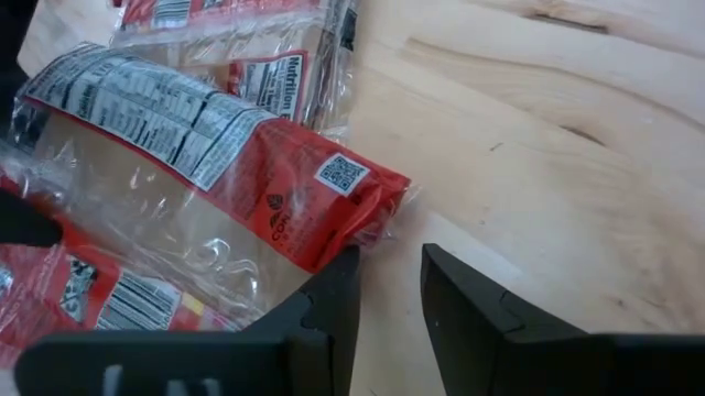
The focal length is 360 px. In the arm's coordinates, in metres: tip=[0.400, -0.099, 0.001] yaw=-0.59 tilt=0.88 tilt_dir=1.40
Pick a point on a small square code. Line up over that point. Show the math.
Small square code: pixel (342, 173)
Where the gripper would land: (400, 265)
Offset right in the picture ≈ -0.013 m
Offset up in the picture ≈ 0.028 m
Picture right, in the arm's axes = (cos(yaw), sin(yaw)) = (cos(-0.59), sin(-0.59)) = (0.831, -0.556)
Picture up, in the arm's axes = (-sin(yaw), cos(yaw)) = (0.556, 0.831)
Move = offset right * picture right + offset up * picture up = -0.013 * (0.831, -0.556) + 0.028 * (0.556, 0.831) = (0.005, 0.030) m
Goal = tip + move = (0.400, -0.099) + (0.005, 0.030) = (0.405, -0.069) m
Length of the move = sqrt(0.005^2 + 0.030^2) = 0.030 m
Lined up to begin with (within 0.02 m)? 0.030 >= 0.02, so no
